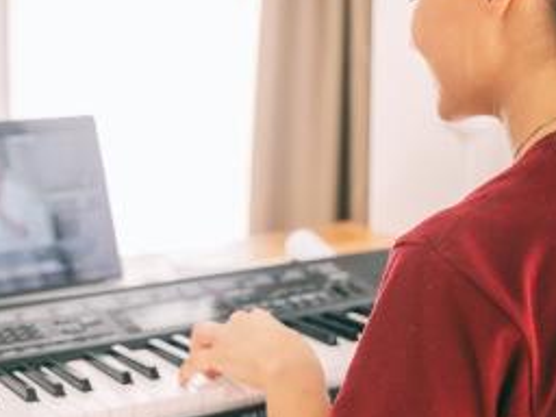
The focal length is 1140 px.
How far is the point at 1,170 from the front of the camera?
4.80 ft

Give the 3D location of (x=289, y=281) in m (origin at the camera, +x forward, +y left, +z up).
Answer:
(1.56, -0.02, -0.10)

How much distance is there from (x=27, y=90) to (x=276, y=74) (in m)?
1.55

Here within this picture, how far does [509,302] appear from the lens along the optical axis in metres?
0.78

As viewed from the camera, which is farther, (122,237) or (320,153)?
(122,237)

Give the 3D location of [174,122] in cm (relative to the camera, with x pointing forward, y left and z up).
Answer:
(280, 25, 21)

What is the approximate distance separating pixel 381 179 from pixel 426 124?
16 cm

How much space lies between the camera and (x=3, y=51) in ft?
12.5

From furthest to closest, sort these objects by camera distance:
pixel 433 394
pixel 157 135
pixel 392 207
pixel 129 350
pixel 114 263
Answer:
pixel 157 135
pixel 392 207
pixel 114 263
pixel 129 350
pixel 433 394

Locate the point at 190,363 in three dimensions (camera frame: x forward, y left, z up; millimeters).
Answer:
(1173, 91, -160)

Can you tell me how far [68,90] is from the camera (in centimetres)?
334

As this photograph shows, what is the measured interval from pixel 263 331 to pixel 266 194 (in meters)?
1.23

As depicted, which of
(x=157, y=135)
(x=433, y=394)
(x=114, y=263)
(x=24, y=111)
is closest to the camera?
(x=433, y=394)

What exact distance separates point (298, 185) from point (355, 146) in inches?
6.3

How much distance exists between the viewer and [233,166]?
8.58 feet

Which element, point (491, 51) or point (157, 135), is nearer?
point (491, 51)

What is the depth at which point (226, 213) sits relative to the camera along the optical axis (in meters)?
2.67

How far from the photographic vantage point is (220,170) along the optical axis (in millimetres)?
2665

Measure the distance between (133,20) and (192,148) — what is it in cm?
45

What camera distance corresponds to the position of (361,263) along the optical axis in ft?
5.40

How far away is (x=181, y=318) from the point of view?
141cm

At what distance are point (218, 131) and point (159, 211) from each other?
0.39 m
